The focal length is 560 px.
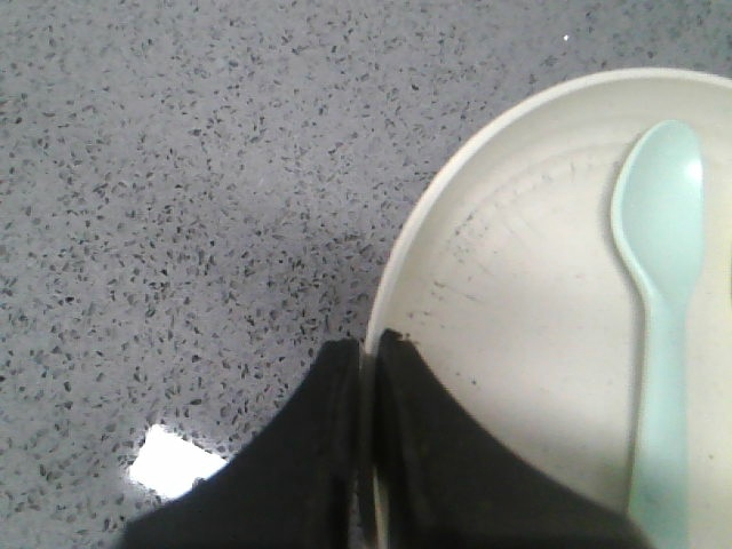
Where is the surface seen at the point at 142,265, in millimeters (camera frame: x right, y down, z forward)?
(-73, 5, 184)

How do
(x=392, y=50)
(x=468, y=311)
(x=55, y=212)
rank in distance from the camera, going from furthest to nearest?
(x=392, y=50)
(x=55, y=212)
(x=468, y=311)

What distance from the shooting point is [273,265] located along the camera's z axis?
184 mm

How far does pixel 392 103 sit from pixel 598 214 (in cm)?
8.0

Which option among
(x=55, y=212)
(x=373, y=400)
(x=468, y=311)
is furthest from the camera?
(x=55, y=212)

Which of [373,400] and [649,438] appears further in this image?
[649,438]

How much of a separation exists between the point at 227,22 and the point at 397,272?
123mm

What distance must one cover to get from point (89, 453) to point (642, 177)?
186 millimetres

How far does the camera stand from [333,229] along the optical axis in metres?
0.188

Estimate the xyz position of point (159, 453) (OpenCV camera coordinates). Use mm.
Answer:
(-61, 61, 167)

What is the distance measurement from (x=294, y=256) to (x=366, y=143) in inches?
1.89

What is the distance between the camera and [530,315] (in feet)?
0.560

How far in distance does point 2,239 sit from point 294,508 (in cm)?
17.0

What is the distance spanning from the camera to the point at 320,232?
18.8cm

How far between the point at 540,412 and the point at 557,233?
0.177ft

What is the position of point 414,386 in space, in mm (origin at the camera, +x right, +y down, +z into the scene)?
(8, 24, 98)

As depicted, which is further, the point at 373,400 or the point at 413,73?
the point at 413,73

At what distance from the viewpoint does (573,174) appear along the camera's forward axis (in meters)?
0.171

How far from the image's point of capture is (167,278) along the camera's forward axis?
183mm

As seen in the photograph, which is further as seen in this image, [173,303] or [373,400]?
[173,303]

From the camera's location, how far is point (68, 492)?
0.539 feet

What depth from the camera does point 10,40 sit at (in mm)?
207

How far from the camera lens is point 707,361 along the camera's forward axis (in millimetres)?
173
